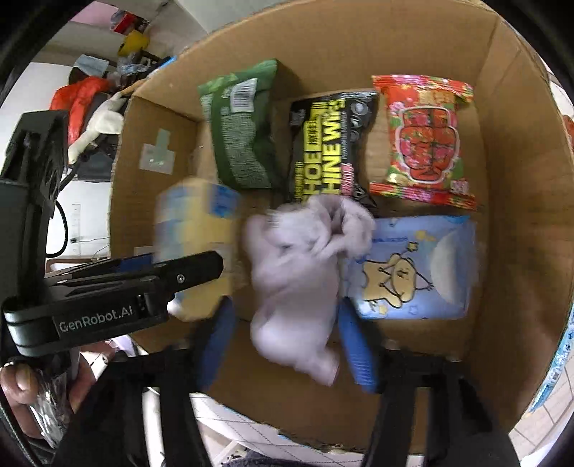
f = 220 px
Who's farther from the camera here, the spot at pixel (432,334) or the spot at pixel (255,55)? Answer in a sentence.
Measured from the camera, the farther of the spot at pixel (432,334) and the spot at pixel (255,55) is the spot at pixel (432,334).
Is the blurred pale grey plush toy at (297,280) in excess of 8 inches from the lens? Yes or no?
no
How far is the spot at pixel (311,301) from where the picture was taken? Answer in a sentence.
Seen from the camera, the spot at pixel (311,301) lies at a depth of 4.9 inches.
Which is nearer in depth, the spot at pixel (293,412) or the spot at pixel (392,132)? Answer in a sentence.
Of the spot at pixel (293,412) and the spot at pixel (392,132), the camera is closer to the spot at pixel (293,412).
